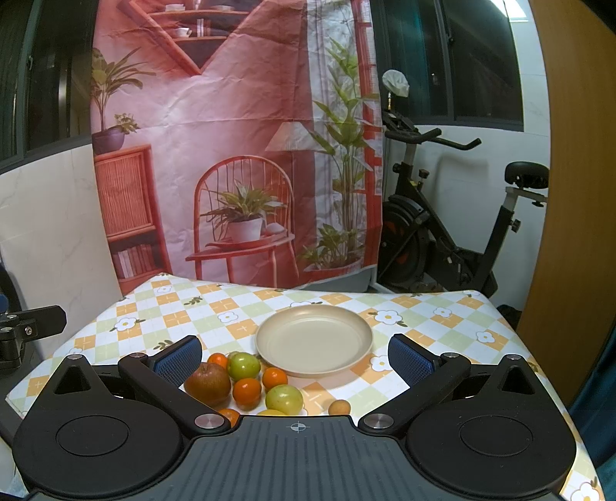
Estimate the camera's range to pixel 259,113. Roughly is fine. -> 0.97 m.
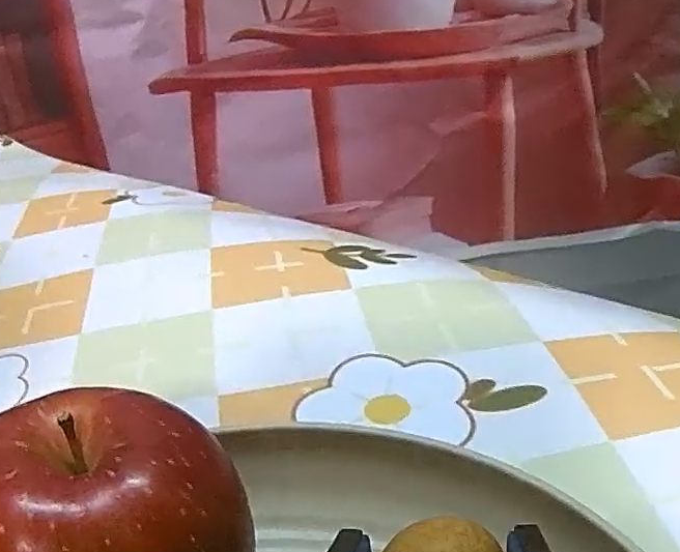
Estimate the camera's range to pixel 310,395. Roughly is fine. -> 0.25 m.
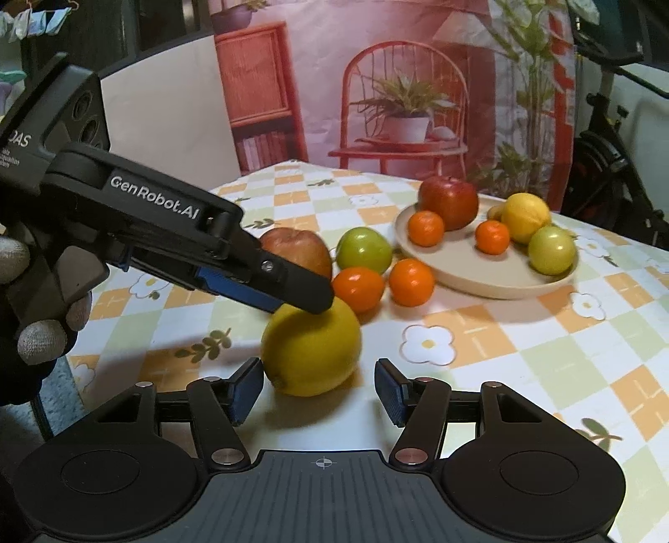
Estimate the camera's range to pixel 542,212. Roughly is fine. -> 0.25 m.
